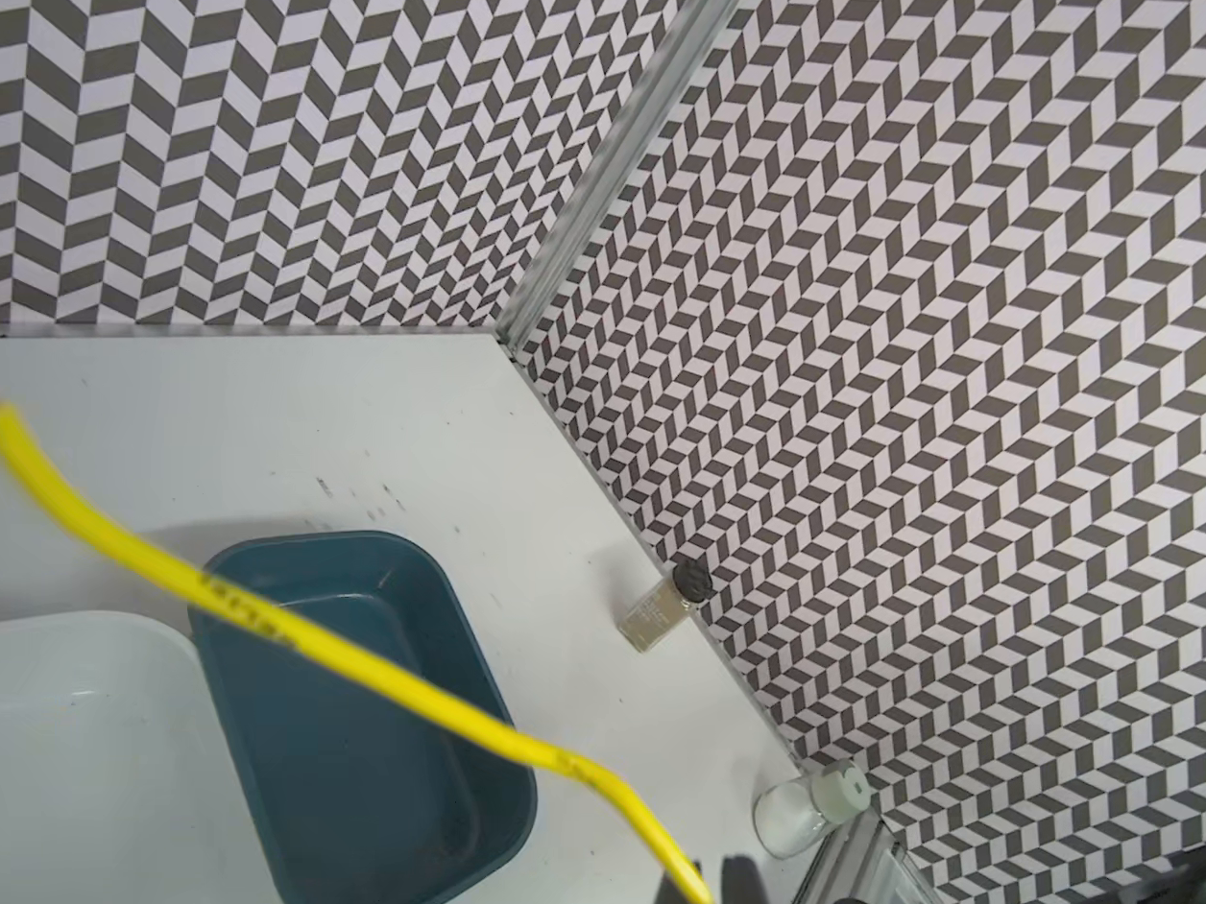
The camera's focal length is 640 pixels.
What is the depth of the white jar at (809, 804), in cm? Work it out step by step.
True size ≈ 13.2 cm
Edge pixels: (758, 839), (862, 770)
Size in the image = √((862 - 758)² + (839 - 770)²) = 125 px
Depth = focal length · true size / size in the image = 640 · 13.2 / 125 = 67.6 cm
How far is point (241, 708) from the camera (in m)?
0.435
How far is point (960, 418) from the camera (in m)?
0.645
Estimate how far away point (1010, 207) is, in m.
0.580
